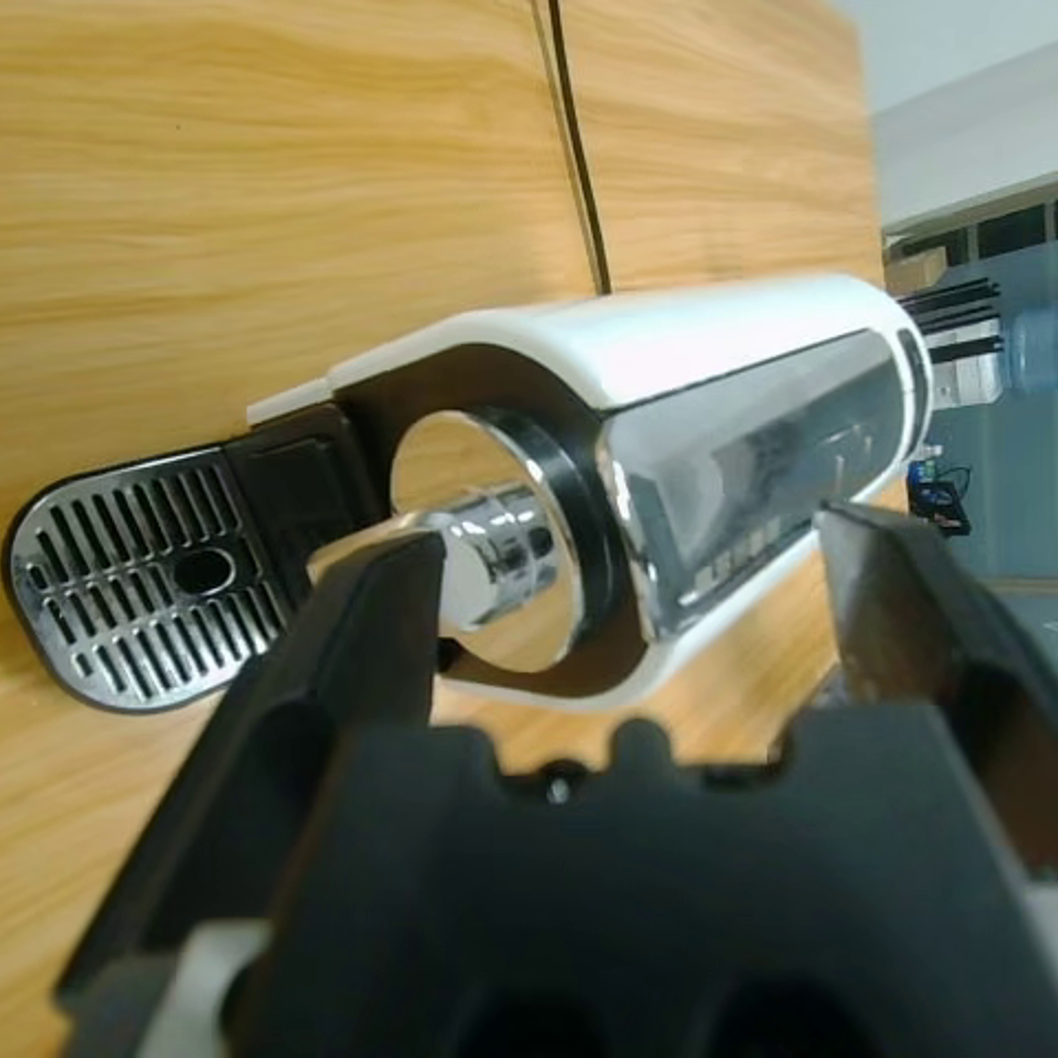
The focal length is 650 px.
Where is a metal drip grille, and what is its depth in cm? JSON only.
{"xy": [146, 596], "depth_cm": 22.5}
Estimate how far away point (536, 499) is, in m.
0.14
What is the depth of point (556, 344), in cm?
14.0
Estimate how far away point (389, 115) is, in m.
0.32
